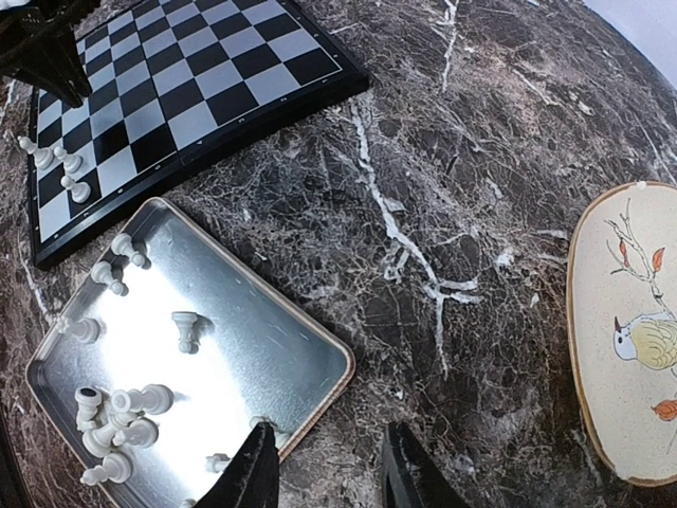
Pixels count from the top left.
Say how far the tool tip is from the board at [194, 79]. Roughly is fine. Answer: Looks like 26 centimetres.
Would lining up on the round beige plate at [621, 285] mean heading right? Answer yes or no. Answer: Yes
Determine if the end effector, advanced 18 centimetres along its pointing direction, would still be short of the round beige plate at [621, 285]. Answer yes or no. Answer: No
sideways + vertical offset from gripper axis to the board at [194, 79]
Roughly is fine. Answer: The in-plane displacement from the gripper axis to the board at [194, 79] amounts to 11 centimetres left and 10 centimetres up.
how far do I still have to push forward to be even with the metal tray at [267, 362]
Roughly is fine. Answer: It's 8 centimetres.
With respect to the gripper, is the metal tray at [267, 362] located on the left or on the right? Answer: Left!
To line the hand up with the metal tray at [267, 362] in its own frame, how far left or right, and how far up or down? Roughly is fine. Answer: Move the gripper 3 centimetres left and 5 centimetres down.
